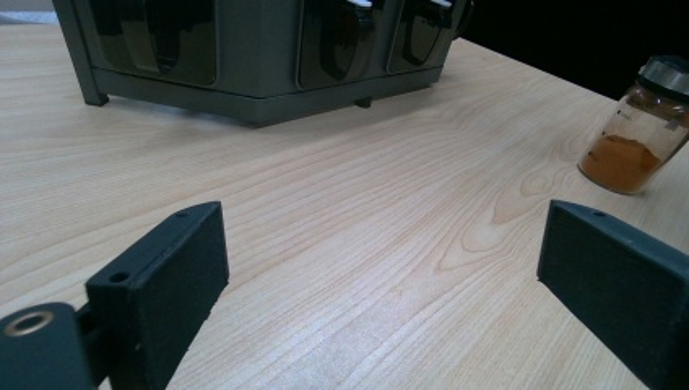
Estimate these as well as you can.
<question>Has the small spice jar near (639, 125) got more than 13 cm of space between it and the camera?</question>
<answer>Yes</answer>
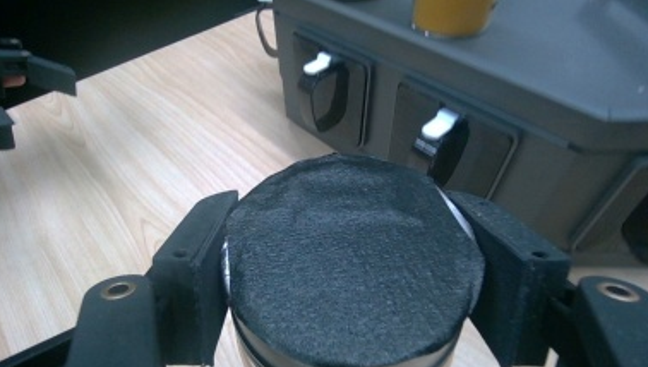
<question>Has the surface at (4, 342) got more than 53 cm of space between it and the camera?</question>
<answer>No</answer>
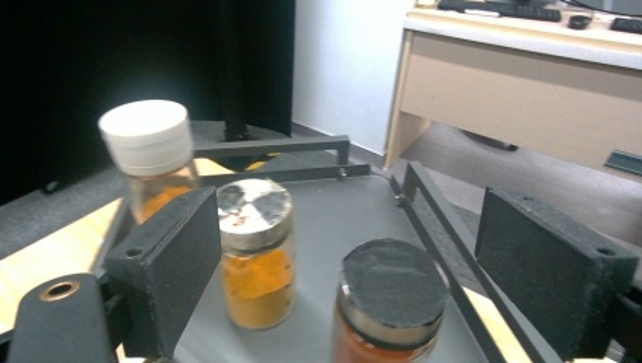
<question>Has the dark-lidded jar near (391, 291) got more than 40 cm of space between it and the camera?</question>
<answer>No</answer>
